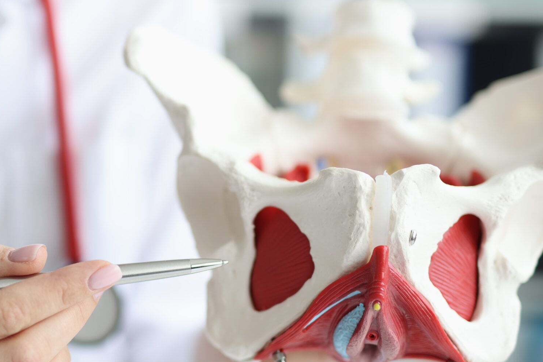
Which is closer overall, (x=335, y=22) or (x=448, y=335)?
(x=448, y=335)

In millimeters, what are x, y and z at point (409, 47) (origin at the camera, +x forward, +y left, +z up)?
(549, -105, 101)

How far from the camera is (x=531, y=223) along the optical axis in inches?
21.3

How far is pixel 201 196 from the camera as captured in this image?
53 cm

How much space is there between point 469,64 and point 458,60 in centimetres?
5

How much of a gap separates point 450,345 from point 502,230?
11 cm

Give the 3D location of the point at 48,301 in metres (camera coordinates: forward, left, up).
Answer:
(0.41, 0.13, -0.07)

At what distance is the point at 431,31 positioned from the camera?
1629 millimetres

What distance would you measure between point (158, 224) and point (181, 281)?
3.0 inches

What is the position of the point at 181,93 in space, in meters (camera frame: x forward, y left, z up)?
(0.51, 0.07, 0.06)

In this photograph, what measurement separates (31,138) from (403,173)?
50 centimetres

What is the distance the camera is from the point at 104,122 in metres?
0.81

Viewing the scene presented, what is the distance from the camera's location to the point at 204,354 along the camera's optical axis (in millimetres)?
765

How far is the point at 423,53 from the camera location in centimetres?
58

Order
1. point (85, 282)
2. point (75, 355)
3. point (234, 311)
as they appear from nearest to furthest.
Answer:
point (85, 282) → point (234, 311) → point (75, 355)

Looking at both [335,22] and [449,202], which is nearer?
[449,202]

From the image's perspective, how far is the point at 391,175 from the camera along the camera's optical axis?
1.44 feet

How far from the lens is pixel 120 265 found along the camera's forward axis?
448 millimetres

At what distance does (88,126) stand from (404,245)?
49 centimetres

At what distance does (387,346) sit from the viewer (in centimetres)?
46

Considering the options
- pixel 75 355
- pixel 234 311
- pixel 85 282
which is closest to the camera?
pixel 85 282

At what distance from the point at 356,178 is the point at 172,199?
1.52 ft

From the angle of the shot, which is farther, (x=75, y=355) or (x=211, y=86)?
(x=75, y=355)
